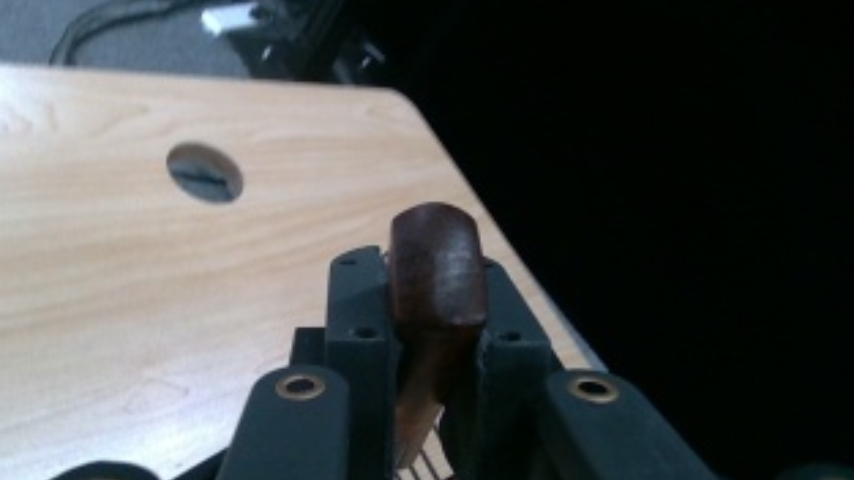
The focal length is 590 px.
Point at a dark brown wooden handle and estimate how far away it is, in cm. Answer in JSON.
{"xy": [435, 271], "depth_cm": 8.8}
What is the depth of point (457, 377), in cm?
9.4
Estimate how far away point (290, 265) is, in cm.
36.9
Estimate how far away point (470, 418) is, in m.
0.088
